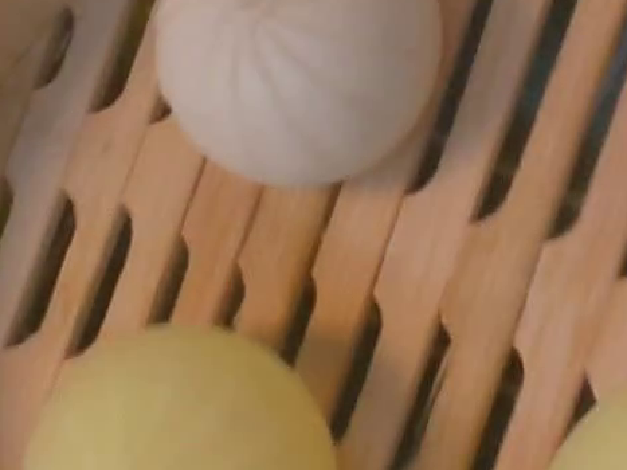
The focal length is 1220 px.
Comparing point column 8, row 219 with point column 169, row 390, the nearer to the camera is point column 169, row 390.
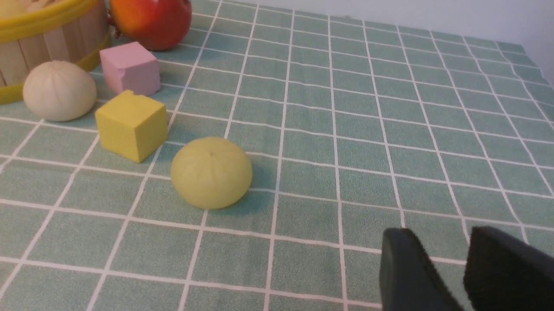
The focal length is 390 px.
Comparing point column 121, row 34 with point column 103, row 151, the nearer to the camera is point column 103, row 151.
